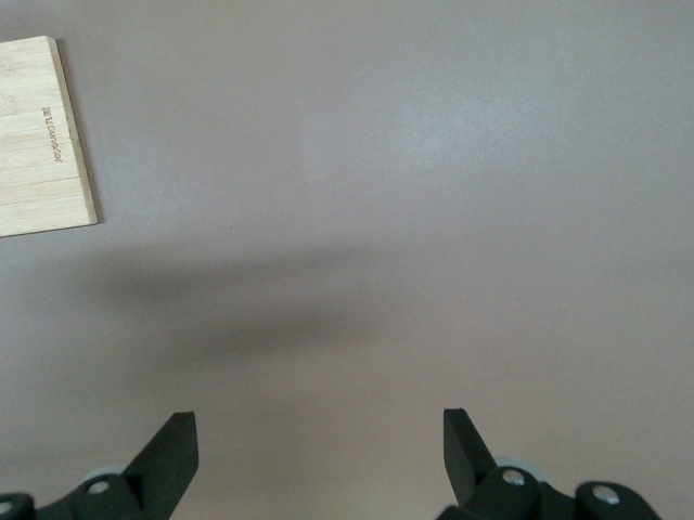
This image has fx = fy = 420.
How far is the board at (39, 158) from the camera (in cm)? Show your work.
Actual size ≈ 23.6 cm
Endpoints: (23, 40), (49, 229)
Size in the image = √((49 - 23)² + (229 - 40)²) = 191 px
Depth = focal length · actual size / size in the image = 420 · 23.6 / 191 = 51.9 cm
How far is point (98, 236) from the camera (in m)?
0.577
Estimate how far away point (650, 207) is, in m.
0.515
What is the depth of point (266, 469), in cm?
62.6
